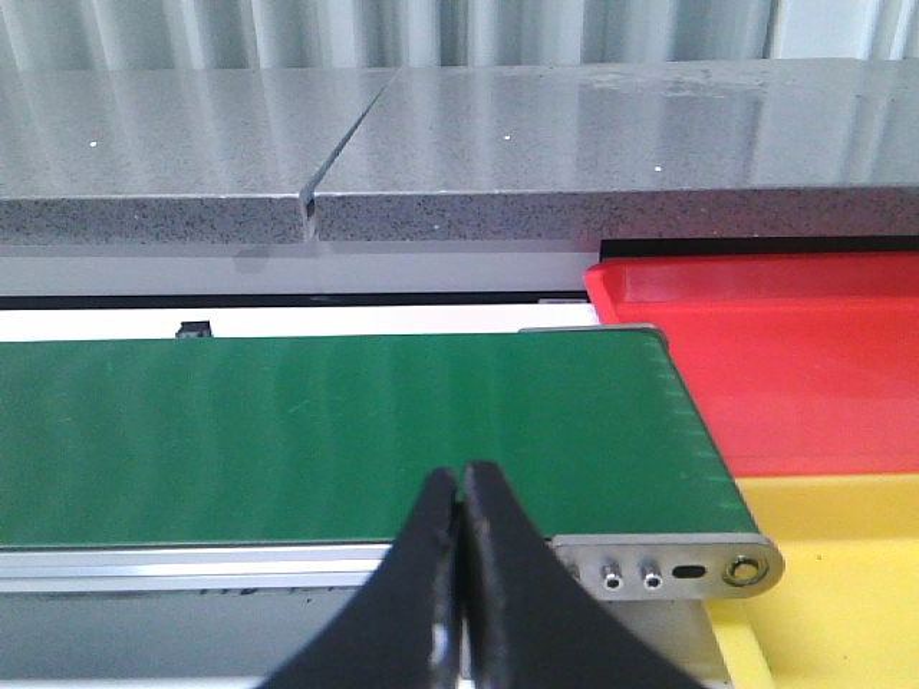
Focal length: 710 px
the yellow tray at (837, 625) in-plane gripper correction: right by 6.1 inches, down by 5.9 inches
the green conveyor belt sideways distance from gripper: left by 3.4 inches
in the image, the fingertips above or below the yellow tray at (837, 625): above
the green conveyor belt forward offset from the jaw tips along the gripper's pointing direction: 6.8 inches
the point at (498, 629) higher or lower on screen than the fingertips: lower
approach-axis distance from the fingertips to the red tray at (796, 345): 14.4 inches
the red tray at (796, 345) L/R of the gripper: right
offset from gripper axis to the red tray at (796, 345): right by 9.2 inches, down by 4.5 inches
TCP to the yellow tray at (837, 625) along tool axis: 5.4 inches
